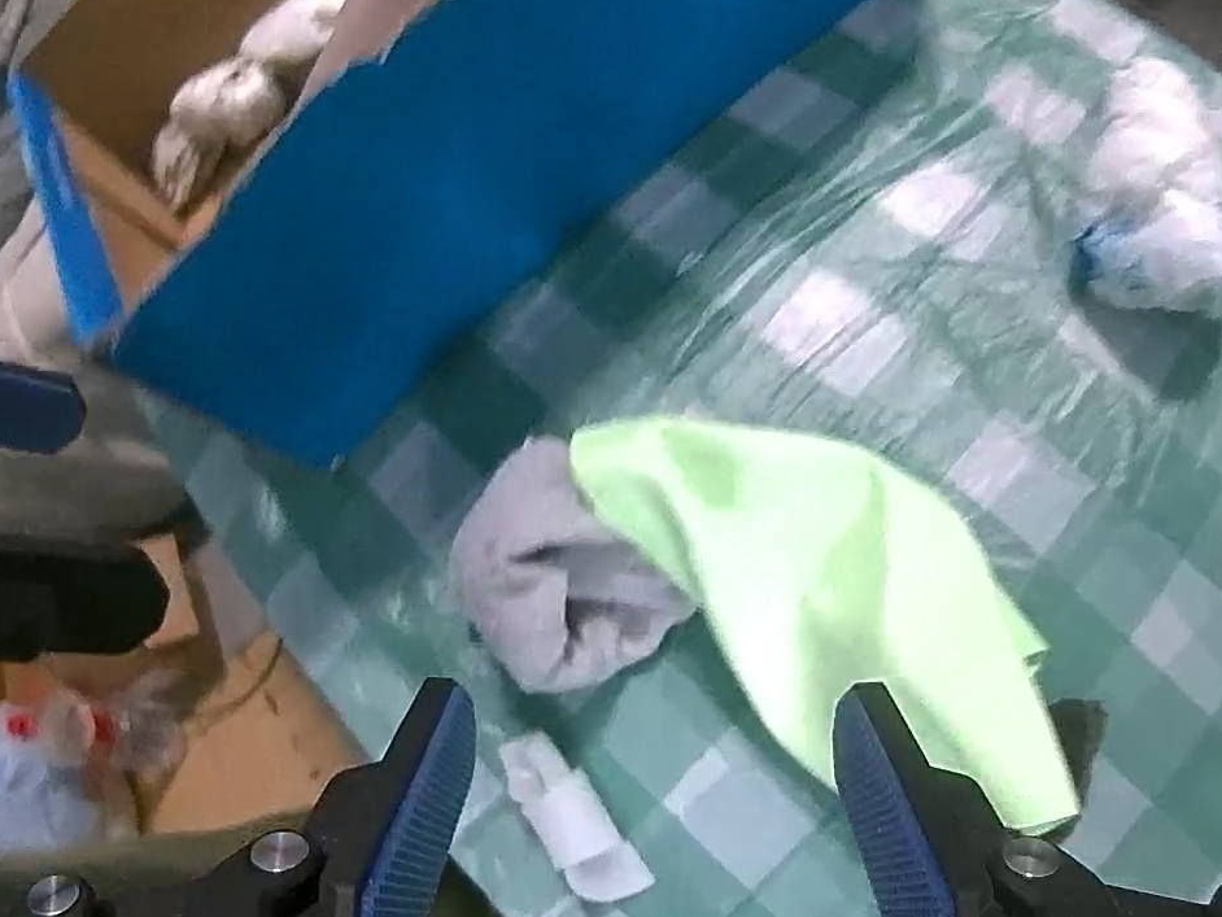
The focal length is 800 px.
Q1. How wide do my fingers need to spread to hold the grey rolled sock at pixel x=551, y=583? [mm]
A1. 41 millimetres

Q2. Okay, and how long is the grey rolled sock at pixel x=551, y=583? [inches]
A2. 2.3 inches

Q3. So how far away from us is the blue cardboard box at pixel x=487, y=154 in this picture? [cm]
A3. 20.0 centimetres

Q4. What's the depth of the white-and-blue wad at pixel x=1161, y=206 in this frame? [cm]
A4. 17.7 centimetres

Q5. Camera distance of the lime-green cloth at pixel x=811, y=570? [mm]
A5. 178 millimetres

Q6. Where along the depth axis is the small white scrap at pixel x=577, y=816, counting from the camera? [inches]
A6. 7.8 inches

